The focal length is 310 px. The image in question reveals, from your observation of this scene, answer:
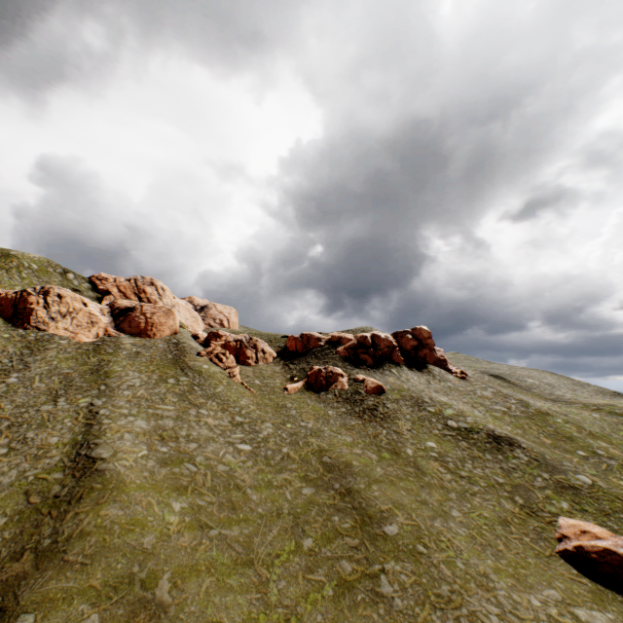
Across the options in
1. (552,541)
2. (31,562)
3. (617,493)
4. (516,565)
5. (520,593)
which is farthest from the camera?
(617,493)

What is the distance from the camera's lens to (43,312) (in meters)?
44.6

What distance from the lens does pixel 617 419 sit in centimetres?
4922

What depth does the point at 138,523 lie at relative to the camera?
19.7m

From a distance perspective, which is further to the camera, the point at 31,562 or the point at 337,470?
the point at 337,470

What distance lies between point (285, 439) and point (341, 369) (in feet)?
62.1

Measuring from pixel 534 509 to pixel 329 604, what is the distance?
833 inches

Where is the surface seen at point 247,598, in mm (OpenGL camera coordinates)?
(-3560, -16005, -17391)

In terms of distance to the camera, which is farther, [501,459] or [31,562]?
[501,459]

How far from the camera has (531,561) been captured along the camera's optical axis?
2223cm

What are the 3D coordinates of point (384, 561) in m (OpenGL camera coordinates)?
(4.75, -16.36, -20.41)

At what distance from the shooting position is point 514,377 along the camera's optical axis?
74.6 meters

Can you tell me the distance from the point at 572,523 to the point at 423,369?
31.1 m

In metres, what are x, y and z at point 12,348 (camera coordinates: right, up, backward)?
(-35.40, -4.43, -36.84)

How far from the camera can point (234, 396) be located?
130 feet

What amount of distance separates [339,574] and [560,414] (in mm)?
46242

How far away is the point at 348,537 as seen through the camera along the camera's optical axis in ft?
72.4

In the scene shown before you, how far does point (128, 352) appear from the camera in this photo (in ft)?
140

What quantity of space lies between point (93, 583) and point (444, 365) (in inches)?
2275

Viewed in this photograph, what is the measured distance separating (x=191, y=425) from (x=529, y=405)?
161 ft

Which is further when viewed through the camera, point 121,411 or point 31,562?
point 121,411

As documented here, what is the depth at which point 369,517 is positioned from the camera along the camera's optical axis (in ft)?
78.1

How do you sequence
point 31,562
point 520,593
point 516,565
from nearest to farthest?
point 31,562 < point 520,593 < point 516,565
